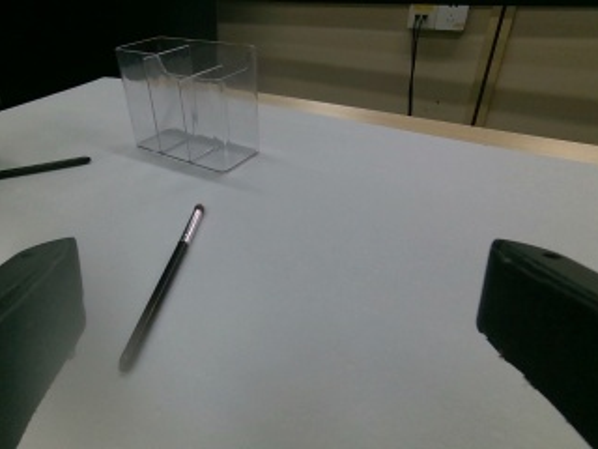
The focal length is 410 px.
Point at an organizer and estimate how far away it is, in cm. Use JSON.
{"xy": [189, 79], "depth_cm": 33.9}
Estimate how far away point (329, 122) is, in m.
0.46
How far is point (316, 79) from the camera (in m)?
1.59
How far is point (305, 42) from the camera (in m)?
1.53
